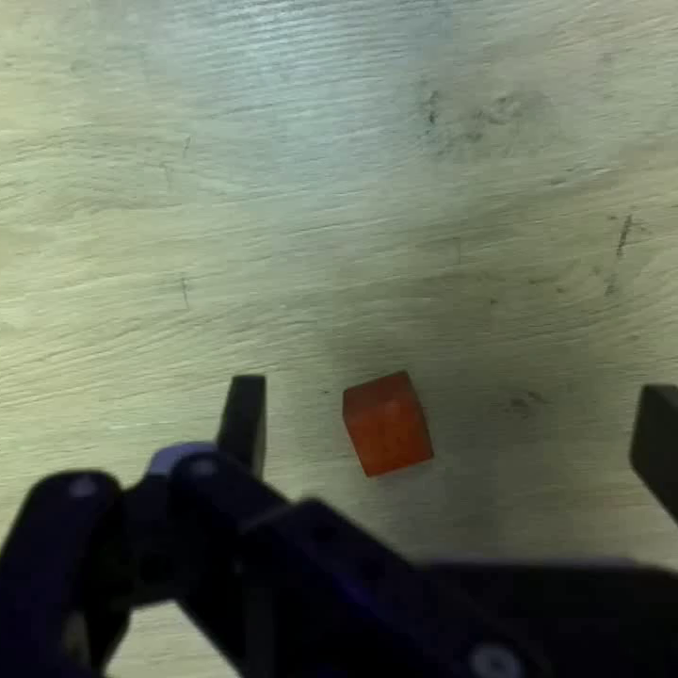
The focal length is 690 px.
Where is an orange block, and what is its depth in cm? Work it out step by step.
Position in the image: (383, 412)
Opposite edges: (372, 381), (400, 468)
Apparent size = sqrt((400 - 372)^2 + (468 - 381)^2) = 91 px
Actual size ≈ 5.0 cm
Distance = focal length * actual size / apparent size = 690 * 5.0 / 91 = 37.9 cm
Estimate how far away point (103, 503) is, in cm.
10.5
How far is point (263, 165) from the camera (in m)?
0.367
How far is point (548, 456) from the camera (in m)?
0.406
